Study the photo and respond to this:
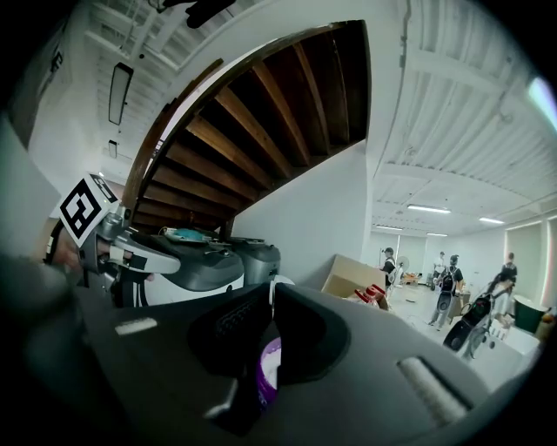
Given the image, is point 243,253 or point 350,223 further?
point 350,223

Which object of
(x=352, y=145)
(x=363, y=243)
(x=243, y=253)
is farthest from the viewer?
(x=352, y=145)

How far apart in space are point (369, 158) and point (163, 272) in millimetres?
2021

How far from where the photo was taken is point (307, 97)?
76.1 cm

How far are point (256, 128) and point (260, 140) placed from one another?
107 mm

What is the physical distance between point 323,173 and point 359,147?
57.1 centimetres

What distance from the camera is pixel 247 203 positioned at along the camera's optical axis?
1800 millimetres

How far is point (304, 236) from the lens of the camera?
1469mm

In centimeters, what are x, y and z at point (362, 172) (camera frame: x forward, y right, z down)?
(130.0, 98.2, -52.1)

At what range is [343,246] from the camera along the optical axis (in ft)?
4.215

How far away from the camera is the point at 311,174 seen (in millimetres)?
1506

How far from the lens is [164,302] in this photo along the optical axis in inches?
14.04

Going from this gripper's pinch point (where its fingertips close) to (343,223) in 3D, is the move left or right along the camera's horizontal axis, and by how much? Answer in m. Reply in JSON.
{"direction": "right", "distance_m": 0.725}

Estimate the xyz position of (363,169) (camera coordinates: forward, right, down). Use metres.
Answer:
(1.300, 1.000, -0.565)

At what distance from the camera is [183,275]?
397 mm

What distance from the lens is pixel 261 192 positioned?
1742 millimetres

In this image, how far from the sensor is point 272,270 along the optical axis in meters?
1.168

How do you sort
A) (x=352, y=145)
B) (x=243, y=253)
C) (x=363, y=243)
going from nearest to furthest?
(x=243, y=253) → (x=363, y=243) → (x=352, y=145)

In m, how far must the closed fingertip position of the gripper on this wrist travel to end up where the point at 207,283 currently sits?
0.469

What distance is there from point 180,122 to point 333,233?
1643mm

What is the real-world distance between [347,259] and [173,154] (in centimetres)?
181.3

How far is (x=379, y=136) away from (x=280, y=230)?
1.521m

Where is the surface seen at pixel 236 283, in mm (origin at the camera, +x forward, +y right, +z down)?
(621, -204, 332)

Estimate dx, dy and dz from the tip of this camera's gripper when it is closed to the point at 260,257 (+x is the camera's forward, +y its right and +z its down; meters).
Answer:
(0.959, -0.122, 0.268)

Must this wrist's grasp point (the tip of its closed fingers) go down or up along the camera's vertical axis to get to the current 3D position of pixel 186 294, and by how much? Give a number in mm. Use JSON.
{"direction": "down", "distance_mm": 220}

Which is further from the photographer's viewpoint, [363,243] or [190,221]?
[190,221]
